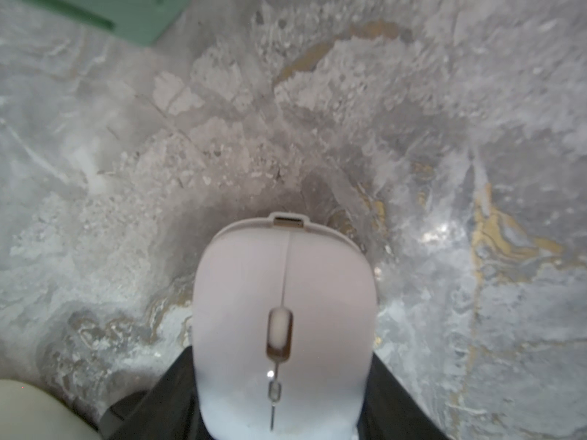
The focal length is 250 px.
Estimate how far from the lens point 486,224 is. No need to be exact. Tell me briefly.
Point 486,224 is at a depth of 9 centimetres.
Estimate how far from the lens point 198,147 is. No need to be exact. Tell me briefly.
Point 198,147 is at a depth of 9 centimetres.
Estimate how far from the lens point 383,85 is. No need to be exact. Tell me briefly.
Point 383,85 is at a depth of 7 centimetres.
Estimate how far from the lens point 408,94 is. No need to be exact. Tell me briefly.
Point 408,94 is at a depth of 8 centimetres.
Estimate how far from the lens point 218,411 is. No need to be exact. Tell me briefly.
Point 218,411 is at a depth of 7 centimetres.
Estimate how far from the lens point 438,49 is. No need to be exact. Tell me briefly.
Point 438,49 is at a depth of 7 centimetres.
